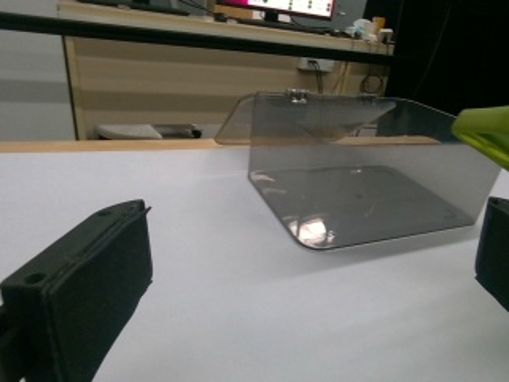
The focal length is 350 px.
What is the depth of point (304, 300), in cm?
24.5
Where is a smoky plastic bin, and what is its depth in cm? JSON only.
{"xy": [352, 190], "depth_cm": 27.9}
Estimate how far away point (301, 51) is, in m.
1.218
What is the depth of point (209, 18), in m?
1.492
